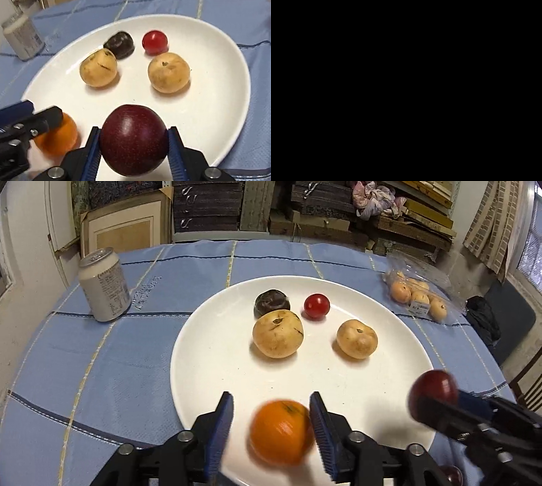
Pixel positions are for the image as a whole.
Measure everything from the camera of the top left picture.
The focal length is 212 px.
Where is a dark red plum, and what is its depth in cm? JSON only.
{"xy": [133, 145], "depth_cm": 10.2}
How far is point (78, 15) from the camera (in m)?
0.47
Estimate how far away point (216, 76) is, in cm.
20.6
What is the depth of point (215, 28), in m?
0.23
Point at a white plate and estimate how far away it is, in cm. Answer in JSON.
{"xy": [226, 95], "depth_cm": 18.1}
